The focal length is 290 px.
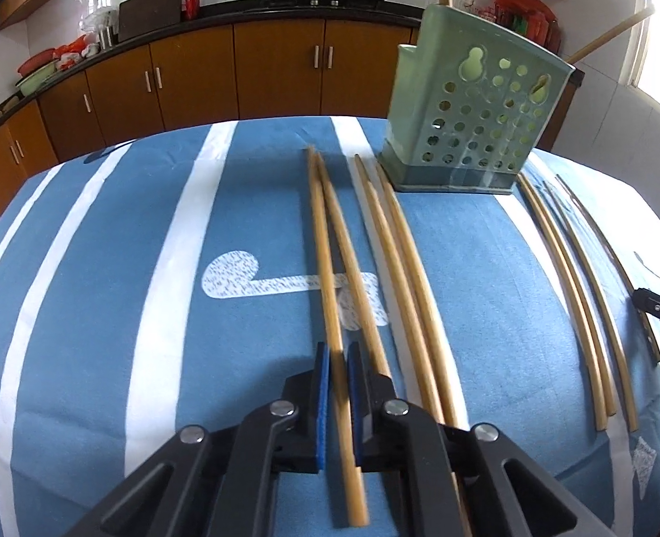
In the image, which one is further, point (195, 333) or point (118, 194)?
point (118, 194)

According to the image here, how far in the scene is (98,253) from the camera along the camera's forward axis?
0.533ft

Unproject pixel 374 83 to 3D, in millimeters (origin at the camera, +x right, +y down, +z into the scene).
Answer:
(201, -865, 1153)

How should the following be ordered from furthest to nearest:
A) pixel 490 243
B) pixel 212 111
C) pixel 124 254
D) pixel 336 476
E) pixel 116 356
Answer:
pixel 212 111 → pixel 490 243 → pixel 124 254 → pixel 116 356 → pixel 336 476

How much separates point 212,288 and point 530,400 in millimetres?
184

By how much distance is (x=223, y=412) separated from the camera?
110 mm

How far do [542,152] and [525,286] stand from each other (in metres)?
0.326

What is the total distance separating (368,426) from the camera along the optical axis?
7.2 cm

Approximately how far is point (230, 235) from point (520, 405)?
0.642ft

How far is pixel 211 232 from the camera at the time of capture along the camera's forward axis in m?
0.178

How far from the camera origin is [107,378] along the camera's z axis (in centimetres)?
11.1

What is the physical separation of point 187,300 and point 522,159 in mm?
281

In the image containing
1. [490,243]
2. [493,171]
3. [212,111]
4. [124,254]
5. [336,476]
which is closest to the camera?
[336,476]

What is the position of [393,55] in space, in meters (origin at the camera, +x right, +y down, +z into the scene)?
(0.280, -0.971, 1.038)

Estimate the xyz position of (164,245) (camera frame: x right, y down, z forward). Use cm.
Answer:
(-10.9, -1.6, 16.9)

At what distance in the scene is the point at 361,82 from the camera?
45.06 inches

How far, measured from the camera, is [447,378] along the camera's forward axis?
0.403 ft

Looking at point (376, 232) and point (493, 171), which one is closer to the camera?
point (376, 232)

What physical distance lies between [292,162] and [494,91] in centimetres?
17.1

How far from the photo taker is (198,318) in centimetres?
13.9

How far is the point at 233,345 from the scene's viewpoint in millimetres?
132

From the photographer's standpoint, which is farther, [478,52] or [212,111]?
[212,111]

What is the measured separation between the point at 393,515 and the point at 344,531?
0.021m
